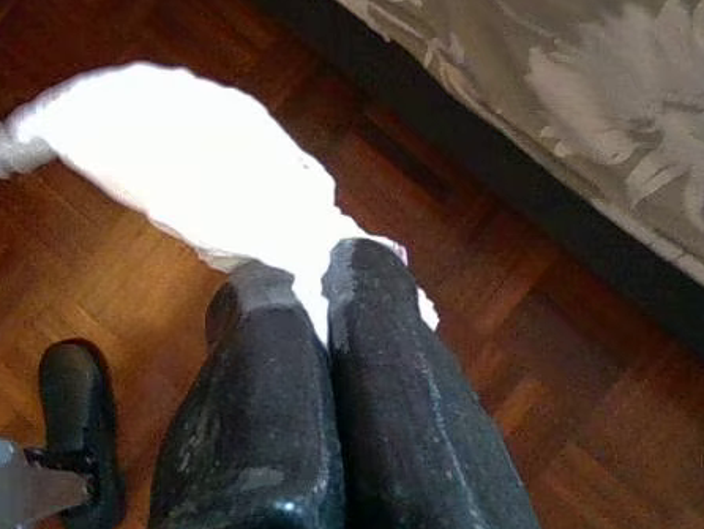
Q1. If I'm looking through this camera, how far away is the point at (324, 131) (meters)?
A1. ~0.671m

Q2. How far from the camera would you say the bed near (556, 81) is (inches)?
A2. ~16.6in

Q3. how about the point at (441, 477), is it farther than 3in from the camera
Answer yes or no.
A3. No

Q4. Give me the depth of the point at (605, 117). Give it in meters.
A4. ~0.424m

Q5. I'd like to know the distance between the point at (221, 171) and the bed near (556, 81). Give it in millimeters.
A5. ~375mm

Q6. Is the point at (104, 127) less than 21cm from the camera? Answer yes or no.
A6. Yes

